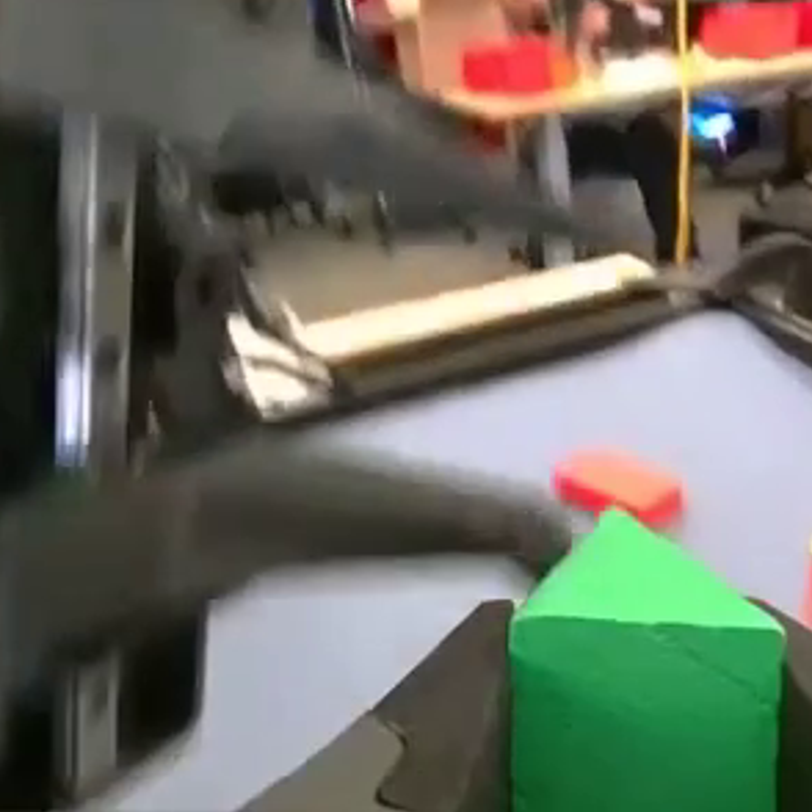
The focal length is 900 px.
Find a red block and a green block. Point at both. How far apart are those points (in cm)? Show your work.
Red block: pixel (603, 479), depth ≈ 43.2 cm
Green block: pixel (647, 655), depth ≈ 9.5 cm
Gap across the image ≈ 2.9 cm
Depth gap = 43.2 − 9.5 = 33.7 cm
Straight-line distance = √(gap across the image² + depth gap²) = √(2.9² + 33.7²) = 33.8 cm
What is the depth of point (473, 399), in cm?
54.2
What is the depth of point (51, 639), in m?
0.134
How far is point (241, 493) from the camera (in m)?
0.138
